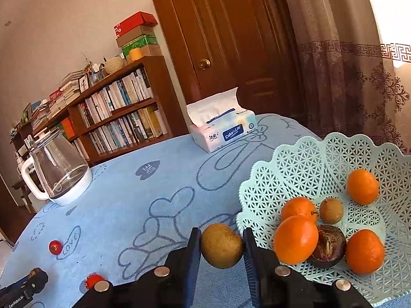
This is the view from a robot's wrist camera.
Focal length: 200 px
Question: is the small tan-brown fruit at <221, 245> over 3 inches wide
[1] Yes [2] No
Answer: [2] No

Question: Find the depth of the small tan-brown fruit at <221, 245>.
[1] 2.6 inches [2] 1.7 inches [3] 6.7 inches [4] 4.2 inches
Answer: [4] 4.2 inches

